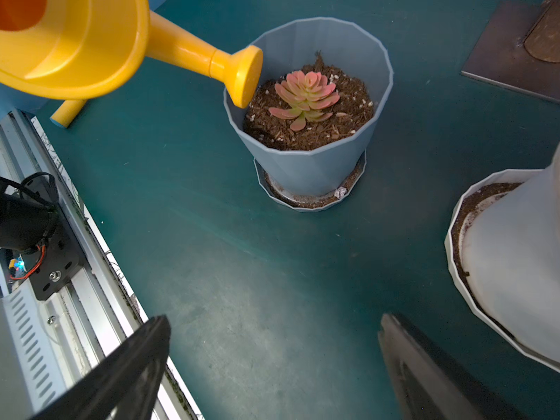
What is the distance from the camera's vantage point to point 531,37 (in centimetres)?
29.8

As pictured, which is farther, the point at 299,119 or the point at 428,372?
the point at 299,119

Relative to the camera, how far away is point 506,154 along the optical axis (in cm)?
27.8

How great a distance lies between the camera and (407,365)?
0.08 m

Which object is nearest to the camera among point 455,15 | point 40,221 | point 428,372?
point 428,372

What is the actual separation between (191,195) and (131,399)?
27.3 centimetres

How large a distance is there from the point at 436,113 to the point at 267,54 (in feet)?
0.75

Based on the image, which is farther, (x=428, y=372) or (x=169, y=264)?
(x=169, y=264)

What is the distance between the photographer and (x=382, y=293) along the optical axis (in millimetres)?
253

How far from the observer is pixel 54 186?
35.2 centimetres

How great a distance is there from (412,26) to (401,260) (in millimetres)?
341

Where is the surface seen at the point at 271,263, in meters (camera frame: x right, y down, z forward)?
(-0.010, 0.058, 0.278)

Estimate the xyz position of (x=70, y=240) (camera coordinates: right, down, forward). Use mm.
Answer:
(-293, 40, 319)

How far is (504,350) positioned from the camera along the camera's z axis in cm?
22.4

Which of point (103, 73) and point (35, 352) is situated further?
point (35, 352)

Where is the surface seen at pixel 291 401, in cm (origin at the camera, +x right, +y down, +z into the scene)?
(1.0, 17.1, 23.5)

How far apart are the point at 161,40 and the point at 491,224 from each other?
286 mm

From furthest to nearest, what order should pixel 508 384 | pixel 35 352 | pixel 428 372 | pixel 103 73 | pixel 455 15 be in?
pixel 455 15 > pixel 35 352 > pixel 508 384 > pixel 103 73 > pixel 428 372

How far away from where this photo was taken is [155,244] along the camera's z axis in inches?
12.15

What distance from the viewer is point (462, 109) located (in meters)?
0.30

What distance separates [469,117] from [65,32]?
0.40m

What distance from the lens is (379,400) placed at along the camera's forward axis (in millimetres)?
226

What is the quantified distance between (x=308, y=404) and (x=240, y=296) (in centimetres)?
11.4
